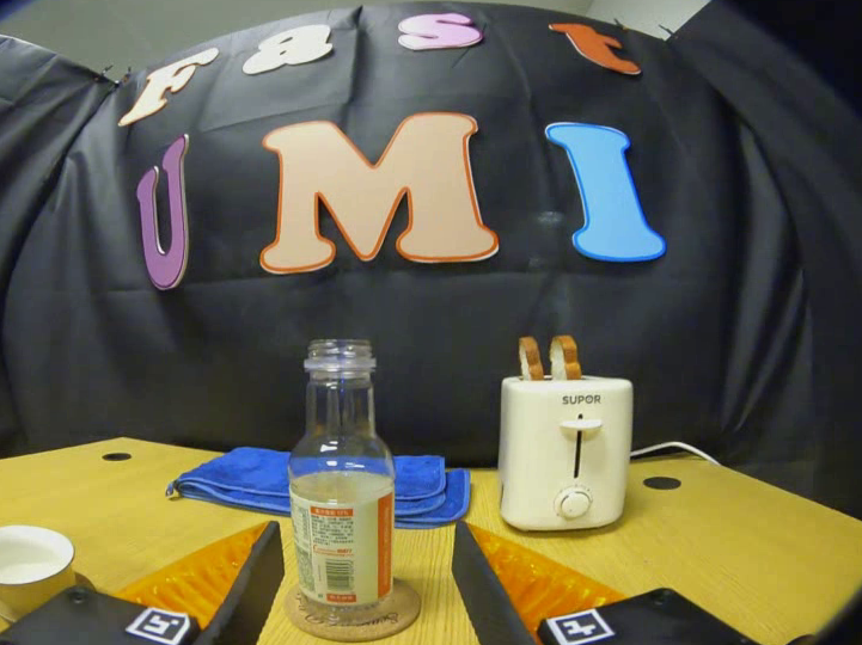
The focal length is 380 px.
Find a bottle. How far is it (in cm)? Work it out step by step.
Pixel: (341, 458)
Endpoints: (289, 481), (393, 481)
Apparent size = 393 - 289 = 104 px
Real size ≈ 5.5 cm
Depth = focal length · real size / apparent size = 380 · 5.5 / 104 = 20.1 cm
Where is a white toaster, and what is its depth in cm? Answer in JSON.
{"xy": [563, 440], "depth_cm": 29.5}
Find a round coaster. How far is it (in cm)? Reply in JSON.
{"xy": [399, 609], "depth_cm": 20.8}
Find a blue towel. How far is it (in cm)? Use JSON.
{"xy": [245, 478], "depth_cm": 44.6}
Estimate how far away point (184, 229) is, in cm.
55.0
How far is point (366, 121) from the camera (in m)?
0.537
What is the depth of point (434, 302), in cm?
52.9
